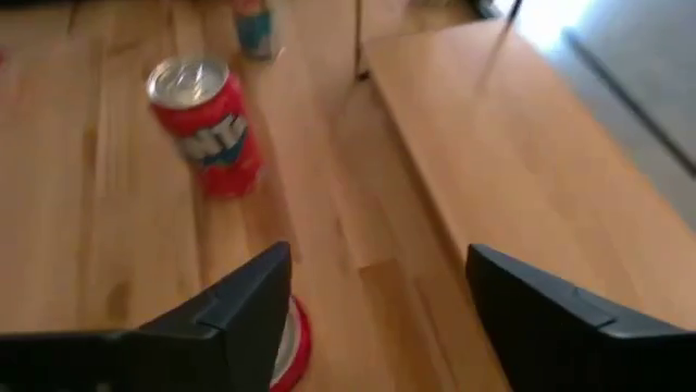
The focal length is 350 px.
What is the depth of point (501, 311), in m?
0.09
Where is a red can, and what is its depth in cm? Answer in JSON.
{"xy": [194, 90], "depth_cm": 24.2}
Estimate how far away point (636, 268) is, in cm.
27.5
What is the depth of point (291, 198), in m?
0.34
